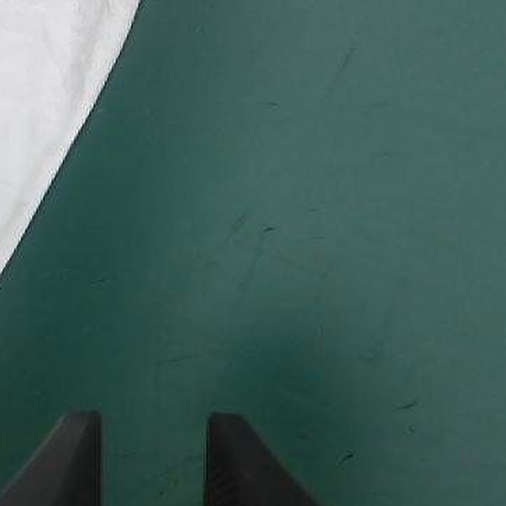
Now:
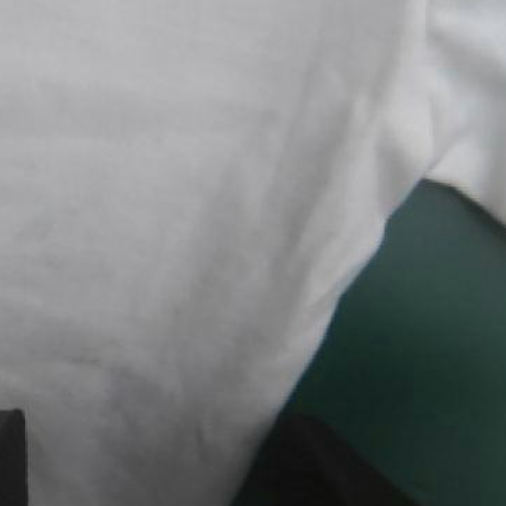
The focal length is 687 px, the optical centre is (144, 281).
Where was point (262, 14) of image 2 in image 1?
out of view
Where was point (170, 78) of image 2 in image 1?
out of view
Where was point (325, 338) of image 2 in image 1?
out of view
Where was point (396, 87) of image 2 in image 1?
out of view
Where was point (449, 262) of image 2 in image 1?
out of view
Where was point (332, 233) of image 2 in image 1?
out of view
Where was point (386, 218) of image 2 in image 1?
out of view
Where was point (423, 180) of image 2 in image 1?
out of view
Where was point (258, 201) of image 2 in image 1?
out of view
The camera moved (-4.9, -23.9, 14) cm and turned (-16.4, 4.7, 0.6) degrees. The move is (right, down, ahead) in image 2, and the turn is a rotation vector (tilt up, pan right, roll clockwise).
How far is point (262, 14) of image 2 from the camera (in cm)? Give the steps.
Match in image 1: out of view, so can't triangulate
Estimated depth ≈ 12.2 cm
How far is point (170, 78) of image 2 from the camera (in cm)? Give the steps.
Match in image 1: out of view, so can't triangulate
Estimated depth ≈ 12.5 cm
